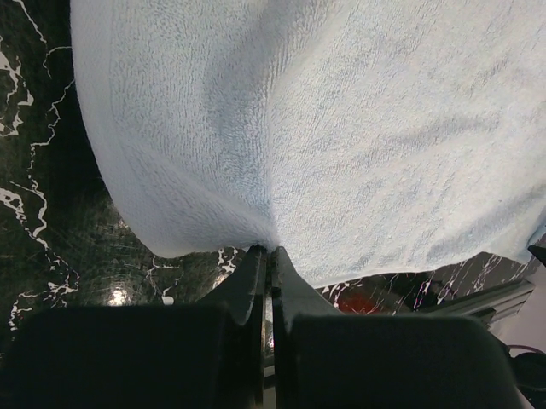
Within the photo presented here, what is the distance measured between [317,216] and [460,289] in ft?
1.163

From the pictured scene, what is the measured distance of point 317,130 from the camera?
19.7 centimetres

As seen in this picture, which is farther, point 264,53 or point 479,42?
point 479,42

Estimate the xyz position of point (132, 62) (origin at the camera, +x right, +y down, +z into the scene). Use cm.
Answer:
(-5.6, -5.8, 13.1)

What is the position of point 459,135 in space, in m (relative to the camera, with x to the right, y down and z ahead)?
(0.155, -0.061, 0.276)

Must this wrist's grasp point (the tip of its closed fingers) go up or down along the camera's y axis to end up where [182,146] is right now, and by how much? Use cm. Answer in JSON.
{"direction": "up", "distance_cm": 4.8}

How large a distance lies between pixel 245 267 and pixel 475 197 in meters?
0.331

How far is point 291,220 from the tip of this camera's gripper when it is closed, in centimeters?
7.3

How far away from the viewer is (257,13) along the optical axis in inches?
5.71

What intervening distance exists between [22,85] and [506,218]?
19.45 inches

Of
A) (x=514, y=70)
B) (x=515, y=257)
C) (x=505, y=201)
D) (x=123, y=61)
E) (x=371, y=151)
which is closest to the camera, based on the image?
(x=123, y=61)

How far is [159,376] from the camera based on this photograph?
3.5cm

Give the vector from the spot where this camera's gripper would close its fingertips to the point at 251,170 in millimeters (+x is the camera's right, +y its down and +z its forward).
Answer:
(-10, -39, 28)

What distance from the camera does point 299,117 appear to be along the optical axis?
0.185 metres

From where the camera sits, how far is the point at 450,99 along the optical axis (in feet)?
0.813

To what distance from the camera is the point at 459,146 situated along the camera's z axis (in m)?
0.286

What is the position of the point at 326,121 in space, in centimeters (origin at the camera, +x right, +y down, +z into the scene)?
(3.1, -5.1, 19.7)

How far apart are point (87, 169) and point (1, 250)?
0.160 ft

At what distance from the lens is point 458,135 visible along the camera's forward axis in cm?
27.6

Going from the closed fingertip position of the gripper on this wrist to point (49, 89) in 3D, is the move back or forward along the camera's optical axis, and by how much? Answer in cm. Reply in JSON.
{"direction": "back", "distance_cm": 2.7}

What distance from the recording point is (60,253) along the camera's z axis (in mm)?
152

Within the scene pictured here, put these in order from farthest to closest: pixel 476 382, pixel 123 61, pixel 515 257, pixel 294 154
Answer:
pixel 515 257 → pixel 294 154 → pixel 123 61 → pixel 476 382

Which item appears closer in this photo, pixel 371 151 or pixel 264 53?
pixel 264 53

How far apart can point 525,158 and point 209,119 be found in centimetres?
38.3

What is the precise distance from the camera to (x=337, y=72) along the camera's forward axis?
0.184m

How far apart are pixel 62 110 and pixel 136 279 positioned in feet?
0.307

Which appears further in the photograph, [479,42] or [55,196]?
[479,42]
